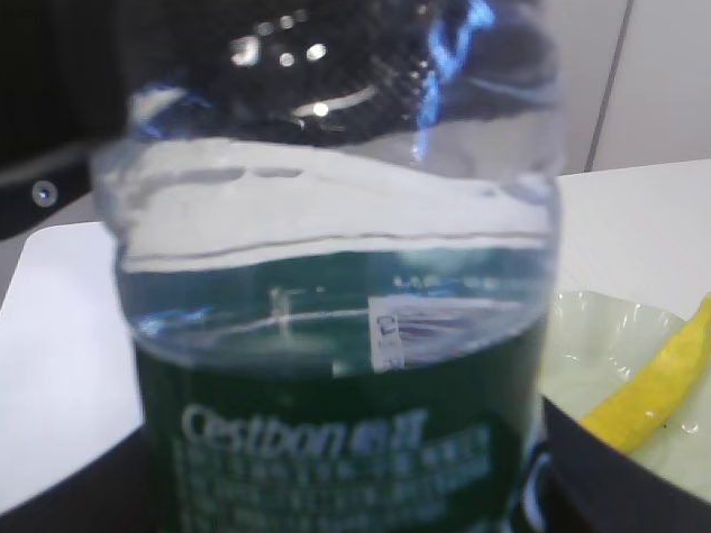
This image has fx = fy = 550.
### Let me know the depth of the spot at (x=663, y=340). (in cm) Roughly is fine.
49 cm

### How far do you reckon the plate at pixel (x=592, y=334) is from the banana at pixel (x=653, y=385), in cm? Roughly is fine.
7 cm

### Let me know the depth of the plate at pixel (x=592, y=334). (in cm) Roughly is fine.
51 cm

